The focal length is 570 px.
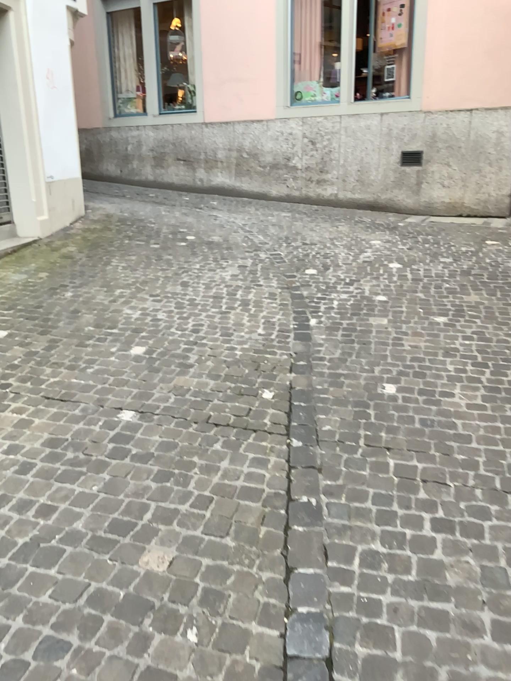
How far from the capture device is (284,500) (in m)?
2.23

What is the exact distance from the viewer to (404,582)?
183 cm

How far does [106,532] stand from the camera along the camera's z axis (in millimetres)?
2045

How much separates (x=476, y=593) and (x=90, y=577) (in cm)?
123

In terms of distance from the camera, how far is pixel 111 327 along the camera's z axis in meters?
3.89

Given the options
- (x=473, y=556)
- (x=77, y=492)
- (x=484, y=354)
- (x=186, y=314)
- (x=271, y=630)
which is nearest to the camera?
(x=271, y=630)

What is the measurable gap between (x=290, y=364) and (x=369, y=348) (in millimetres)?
554

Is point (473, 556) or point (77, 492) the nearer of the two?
point (473, 556)

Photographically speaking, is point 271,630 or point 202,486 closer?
point 271,630

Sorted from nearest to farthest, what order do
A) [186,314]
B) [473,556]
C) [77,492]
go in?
1. [473,556]
2. [77,492]
3. [186,314]

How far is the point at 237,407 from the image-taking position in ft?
9.53

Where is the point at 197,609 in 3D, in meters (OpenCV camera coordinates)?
(-0.18, 0.85, 1.75)

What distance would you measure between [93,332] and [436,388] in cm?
220

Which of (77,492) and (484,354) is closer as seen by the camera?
(77,492)

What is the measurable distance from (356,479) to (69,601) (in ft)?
3.84

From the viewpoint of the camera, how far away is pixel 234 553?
197 centimetres

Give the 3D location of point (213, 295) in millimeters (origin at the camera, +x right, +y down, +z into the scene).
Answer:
(-326, -297, 4477)

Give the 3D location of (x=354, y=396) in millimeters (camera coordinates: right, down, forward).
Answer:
(524, 333, 2996)

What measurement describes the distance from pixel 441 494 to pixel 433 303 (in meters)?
2.28

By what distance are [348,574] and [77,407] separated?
163cm

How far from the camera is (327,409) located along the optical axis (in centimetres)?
287

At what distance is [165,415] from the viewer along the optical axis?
9.27ft

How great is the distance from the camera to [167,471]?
2.40 meters
